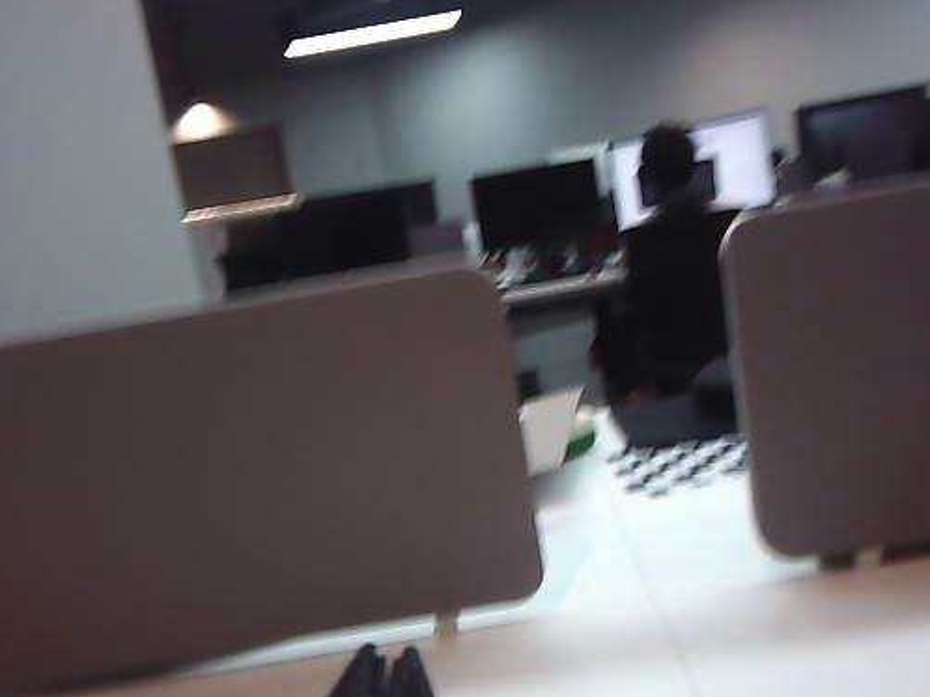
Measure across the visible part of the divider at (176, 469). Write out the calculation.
Physical size ≈ 32.8 cm
Edge pixels: (148, 321), (213, 659)
Size in pixels = √((213 − 148)² + (659 − 321)²) = 344 px
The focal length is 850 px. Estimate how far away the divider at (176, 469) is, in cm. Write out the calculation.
Depth = focal length × physical size ÷ size in pixels = 850 × 32.8 ÷ 344 = 81.0 cm
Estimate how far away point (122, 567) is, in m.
0.791
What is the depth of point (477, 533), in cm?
78.5
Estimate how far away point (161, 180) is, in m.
2.490
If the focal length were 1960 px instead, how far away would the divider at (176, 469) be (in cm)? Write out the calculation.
Depth = focal length × physical size ÷ size in pixels = 1960 × 32.8 ÷ 344 = 186.9 cm
